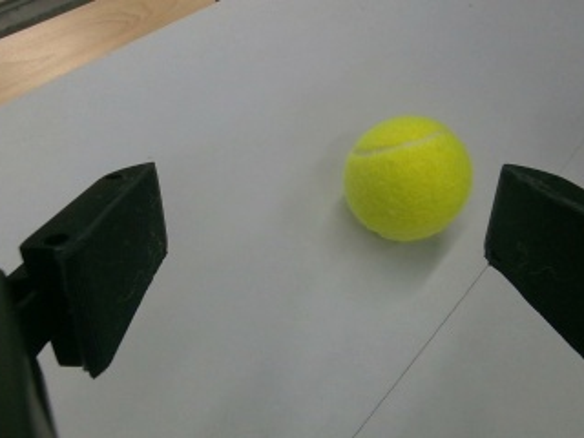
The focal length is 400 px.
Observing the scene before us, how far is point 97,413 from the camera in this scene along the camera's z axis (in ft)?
0.581

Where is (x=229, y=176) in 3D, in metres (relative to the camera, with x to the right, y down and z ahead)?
(-0.040, -0.027, 0.251)

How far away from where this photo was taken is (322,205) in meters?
0.243

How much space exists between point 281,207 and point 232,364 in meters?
0.094

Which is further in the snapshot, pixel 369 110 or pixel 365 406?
pixel 369 110

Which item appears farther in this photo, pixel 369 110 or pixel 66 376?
pixel 369 110

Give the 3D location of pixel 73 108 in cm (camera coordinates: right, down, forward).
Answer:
(-15.0, -7.6, 27.4)

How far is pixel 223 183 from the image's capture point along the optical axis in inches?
9.74

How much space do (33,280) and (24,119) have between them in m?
0.252

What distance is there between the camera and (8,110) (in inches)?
10.66

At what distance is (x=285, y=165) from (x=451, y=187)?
0.355 ft

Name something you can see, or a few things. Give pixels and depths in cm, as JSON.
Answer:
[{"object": "tennis ball", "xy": [407, 176], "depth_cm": 18.6}]

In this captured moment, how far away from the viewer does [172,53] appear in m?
0.307

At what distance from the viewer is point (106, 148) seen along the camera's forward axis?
0.257 metres

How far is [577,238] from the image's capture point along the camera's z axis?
7.3cm

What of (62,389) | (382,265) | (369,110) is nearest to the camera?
(62,389)

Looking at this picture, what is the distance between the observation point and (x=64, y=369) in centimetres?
18.6

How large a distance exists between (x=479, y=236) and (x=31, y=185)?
272mm
